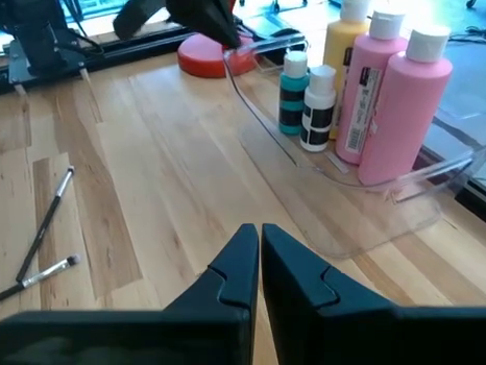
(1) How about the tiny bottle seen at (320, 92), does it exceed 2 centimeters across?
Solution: yes
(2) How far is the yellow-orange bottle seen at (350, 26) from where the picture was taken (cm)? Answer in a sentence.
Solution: From the lens, the yellow-orange bottle seen at (350, 26) is about 34.0 centimeters away.
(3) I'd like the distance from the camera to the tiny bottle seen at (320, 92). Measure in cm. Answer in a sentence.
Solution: The estimated depth of the tiny bottle seen at (320, 92) from the camera is 36.7 centimeters.
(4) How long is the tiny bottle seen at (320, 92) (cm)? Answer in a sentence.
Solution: Judging from the image, the tiny bottle seen at (320, 92) is about 10.6 centimeters long.
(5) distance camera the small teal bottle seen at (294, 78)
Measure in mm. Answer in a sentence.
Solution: Relative to the camera, the small teal bottle seen at (294, 78) sits at a depth of 394 millimeters.
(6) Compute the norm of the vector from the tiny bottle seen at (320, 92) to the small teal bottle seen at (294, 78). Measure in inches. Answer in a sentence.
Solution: The estimated distance from the small teal bottle seen at (294, 78) to the tiny bottle seen at (320, 92) is 1.7 inches.
